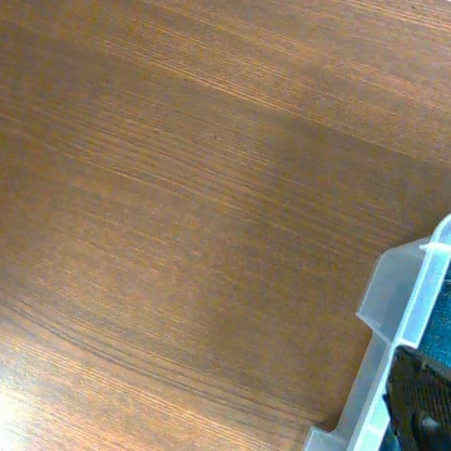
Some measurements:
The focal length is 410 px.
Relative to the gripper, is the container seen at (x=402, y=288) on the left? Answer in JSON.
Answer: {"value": false}
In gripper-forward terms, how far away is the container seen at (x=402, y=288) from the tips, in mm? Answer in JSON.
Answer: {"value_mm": 133}
